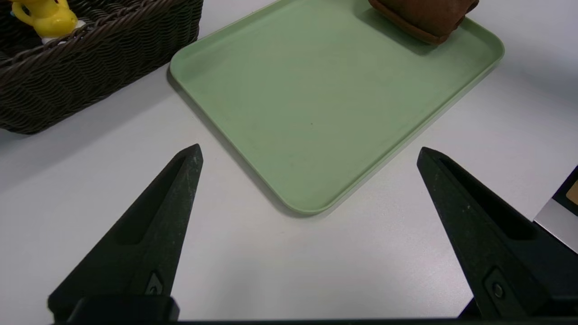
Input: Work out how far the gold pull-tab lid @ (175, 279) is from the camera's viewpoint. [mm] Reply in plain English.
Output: I don't see a gold pull-tab lid.
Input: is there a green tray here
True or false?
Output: True.
